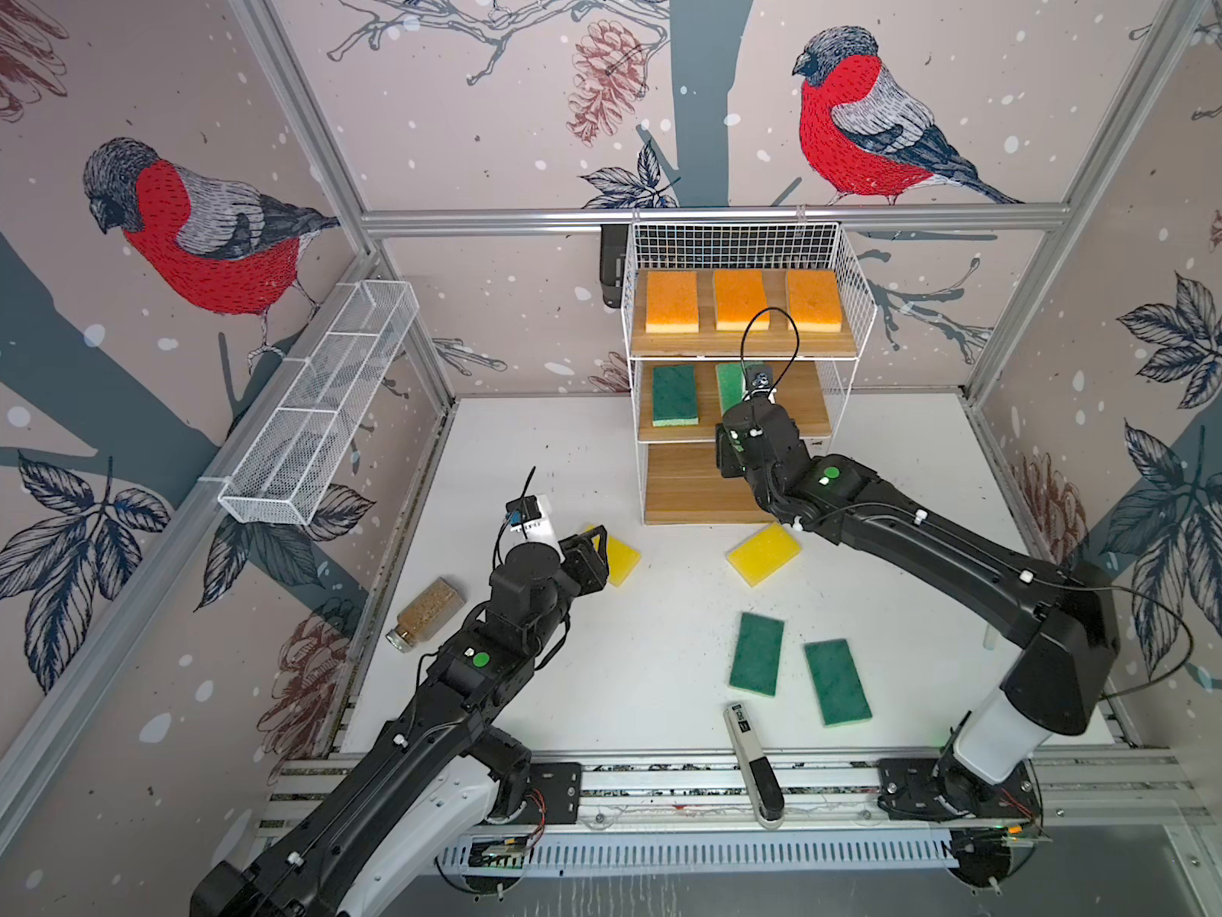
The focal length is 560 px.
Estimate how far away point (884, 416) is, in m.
1.202
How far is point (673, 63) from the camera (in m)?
0.807
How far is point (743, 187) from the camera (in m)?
0.945
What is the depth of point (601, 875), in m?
0.690
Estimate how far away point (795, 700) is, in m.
0.828
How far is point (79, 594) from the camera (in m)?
0.526
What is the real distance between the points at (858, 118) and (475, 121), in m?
0.588
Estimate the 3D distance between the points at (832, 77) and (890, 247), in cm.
31.4
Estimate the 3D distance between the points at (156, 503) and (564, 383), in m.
0.748
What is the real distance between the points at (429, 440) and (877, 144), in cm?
104.4
